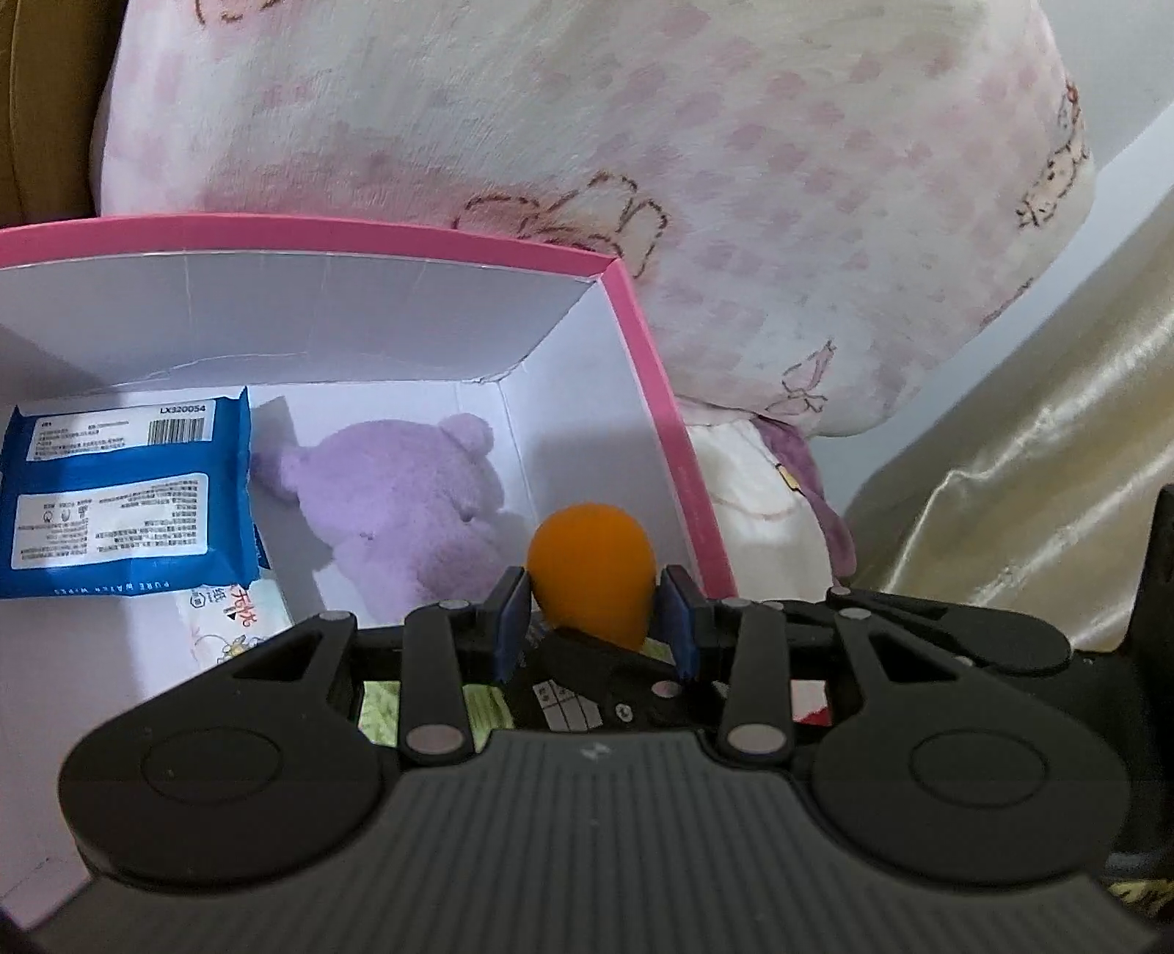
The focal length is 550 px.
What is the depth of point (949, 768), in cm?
4.7
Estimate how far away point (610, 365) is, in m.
0.224
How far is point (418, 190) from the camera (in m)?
0.167
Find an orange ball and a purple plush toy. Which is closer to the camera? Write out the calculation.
Orange ball: pixel (588, 561), depth ~ 14.1 cm
Purple plush toy: pixel (401, 494), depth ~ 20.5 cm
Depths: 14.1 < 20.5
Closer to the camera: orange ball
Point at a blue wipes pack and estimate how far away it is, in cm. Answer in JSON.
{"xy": [128, 501], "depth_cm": 14.5}
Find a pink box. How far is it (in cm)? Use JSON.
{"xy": [340, 323], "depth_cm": 19.9}
